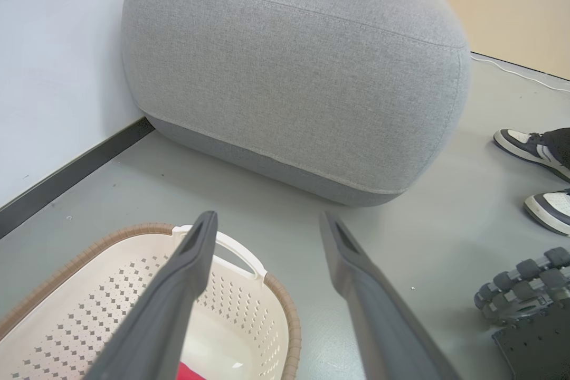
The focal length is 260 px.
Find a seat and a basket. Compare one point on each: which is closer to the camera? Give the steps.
Seat: pixel (295, 89), depth ≈ 34.8 cm
Basket: pixel (95, 301), depth ≈ 26.8 cm
Comparison: 26.8 < 34.8
Closer to the camera: basket
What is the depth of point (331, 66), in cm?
31.8
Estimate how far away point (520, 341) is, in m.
0.304
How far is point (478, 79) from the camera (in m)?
1.227
